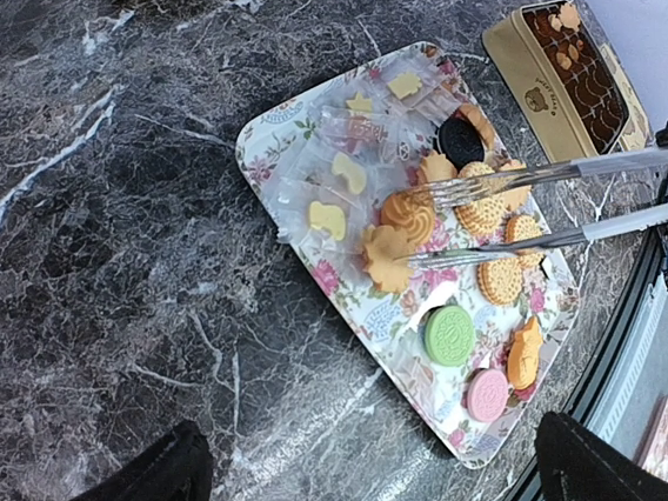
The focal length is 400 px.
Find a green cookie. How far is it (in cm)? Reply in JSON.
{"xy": [451, 334], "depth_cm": 27.4}
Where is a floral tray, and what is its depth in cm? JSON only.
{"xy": [385, 320], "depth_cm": 25.9}
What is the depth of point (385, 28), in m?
0.315
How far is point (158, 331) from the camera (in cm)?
19.0
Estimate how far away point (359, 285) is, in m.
0.251
